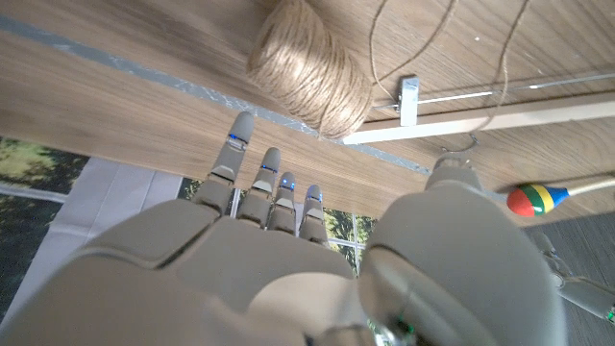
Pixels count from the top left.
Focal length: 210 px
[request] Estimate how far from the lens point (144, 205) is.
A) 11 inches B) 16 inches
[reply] B
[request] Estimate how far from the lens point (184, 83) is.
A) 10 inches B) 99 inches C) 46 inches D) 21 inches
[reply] A
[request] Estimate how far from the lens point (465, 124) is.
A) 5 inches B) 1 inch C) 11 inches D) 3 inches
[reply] C
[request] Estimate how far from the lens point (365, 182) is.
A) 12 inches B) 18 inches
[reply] B
